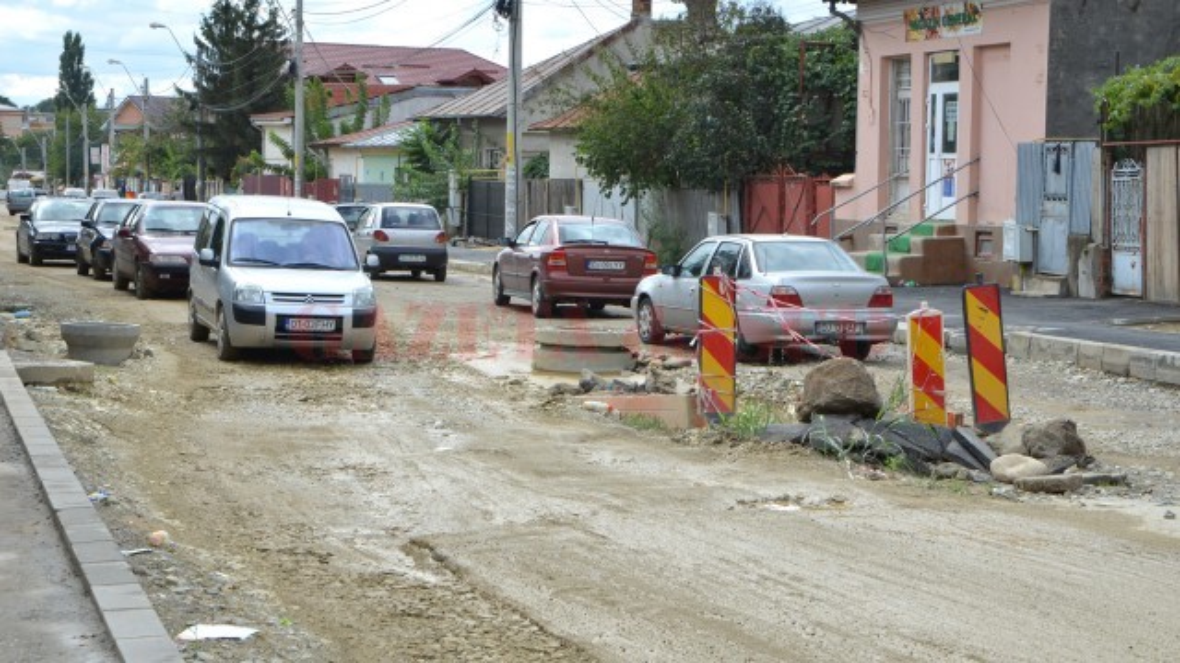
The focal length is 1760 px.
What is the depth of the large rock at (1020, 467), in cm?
1138.3
